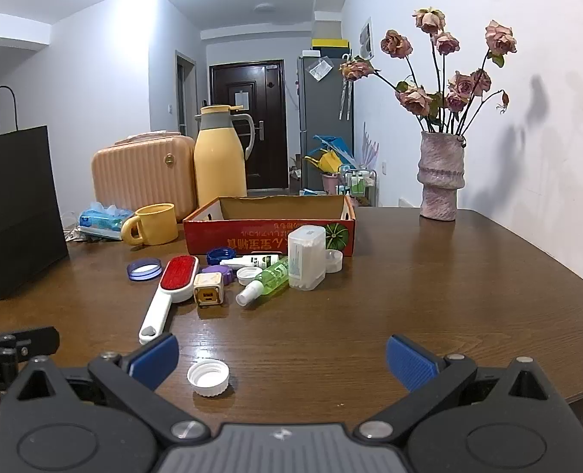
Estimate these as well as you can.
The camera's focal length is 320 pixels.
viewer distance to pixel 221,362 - 30cm
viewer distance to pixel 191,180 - 83cm
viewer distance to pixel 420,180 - 83cm
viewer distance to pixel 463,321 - 37cm
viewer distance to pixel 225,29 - 411cm
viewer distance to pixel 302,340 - 36cm
